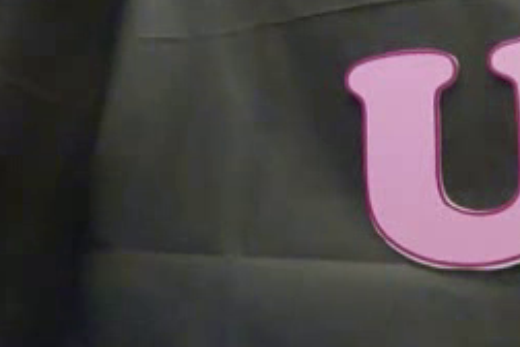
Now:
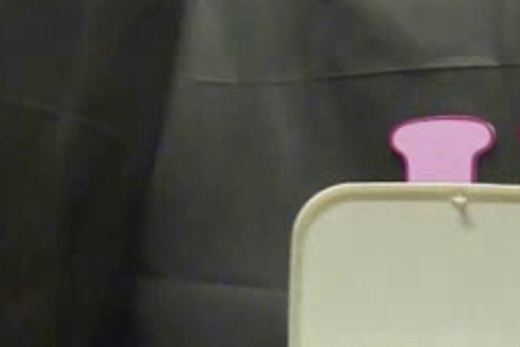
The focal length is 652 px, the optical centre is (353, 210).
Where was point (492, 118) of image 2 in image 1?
[454, 49]
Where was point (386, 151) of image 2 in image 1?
[342, 94]
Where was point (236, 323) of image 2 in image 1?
[189, 294]
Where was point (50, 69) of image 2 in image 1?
out of view
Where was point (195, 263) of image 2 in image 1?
[142, 231]
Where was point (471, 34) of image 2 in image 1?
out of view
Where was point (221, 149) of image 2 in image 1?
[167, 107]
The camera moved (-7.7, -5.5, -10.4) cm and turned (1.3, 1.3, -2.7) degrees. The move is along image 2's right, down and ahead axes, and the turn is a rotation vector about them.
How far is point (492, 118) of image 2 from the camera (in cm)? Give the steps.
In image 1: (454, 49)
Lens distortion: too large to triangulate
Depth by eye ≈ 91.3 cm
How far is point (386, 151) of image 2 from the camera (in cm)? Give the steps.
In image 1: (342, 94)
Lens distortion: too large to triangulate
Depth by eye ≈ 98.0 cm
